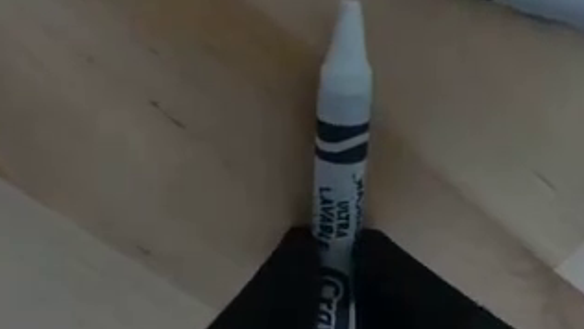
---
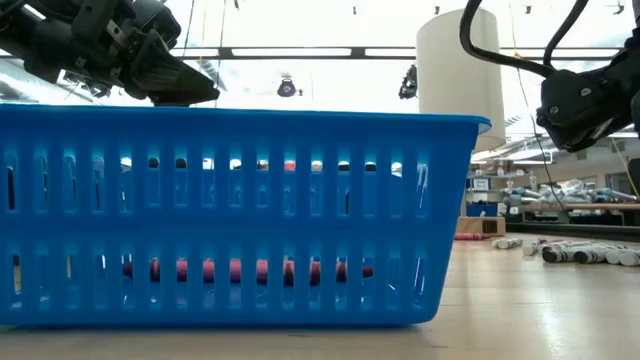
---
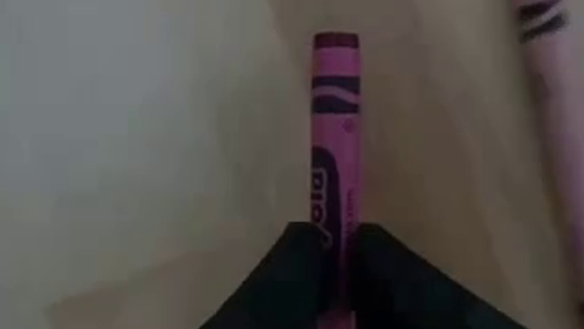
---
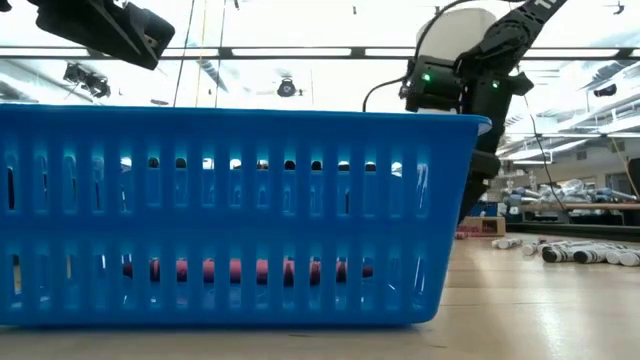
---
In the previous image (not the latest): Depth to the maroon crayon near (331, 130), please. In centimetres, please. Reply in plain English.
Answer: It's about 10.1 cm away.
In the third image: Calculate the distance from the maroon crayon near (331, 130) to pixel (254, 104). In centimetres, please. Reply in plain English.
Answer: Roughly 2.6 cm.
